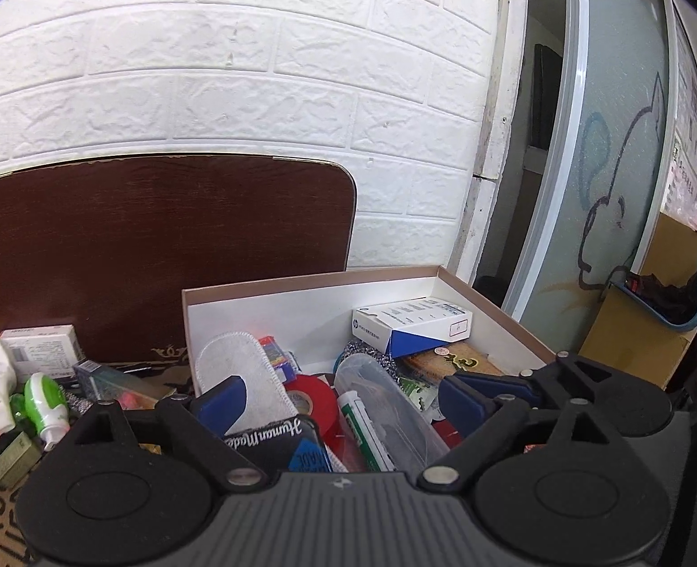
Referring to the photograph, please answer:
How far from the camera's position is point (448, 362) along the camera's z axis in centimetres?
30.8

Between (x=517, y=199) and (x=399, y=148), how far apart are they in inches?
65.80

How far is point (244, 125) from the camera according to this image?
0.291 metres

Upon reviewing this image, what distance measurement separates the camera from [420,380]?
30.7 cm

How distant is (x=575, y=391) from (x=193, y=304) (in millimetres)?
273

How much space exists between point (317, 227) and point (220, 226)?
9.4 cm

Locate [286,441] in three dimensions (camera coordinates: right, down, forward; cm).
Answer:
(-3.5, 9.1, 17.5)

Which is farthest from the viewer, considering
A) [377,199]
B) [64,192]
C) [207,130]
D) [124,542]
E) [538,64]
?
[538,64]

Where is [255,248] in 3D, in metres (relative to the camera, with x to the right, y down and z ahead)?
(-0.088, -0.034, 0.310)

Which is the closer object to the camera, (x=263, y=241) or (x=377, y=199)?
(x=263, y=241)

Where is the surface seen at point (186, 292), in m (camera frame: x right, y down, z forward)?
(-0.131, 0.007, 0.249)

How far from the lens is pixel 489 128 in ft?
1.276

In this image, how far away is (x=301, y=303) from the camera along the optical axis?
316 millimetres

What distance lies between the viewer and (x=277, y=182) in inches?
11.44

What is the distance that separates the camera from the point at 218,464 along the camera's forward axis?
6.1 centimetres

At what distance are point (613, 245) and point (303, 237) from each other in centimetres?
85.3

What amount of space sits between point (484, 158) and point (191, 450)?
45.7 centimetres

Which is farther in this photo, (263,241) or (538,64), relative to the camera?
(538,64)

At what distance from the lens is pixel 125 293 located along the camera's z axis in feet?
0.892

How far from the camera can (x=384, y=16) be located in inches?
11.16

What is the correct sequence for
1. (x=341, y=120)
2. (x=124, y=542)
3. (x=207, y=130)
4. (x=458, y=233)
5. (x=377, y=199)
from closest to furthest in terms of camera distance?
1. (x=124, y=542)
2. (x=207, y=130)
3. (x=341, y=120)
4. (x=377, y=199)
5. (x=458, y=233)

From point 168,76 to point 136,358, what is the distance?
291 mm
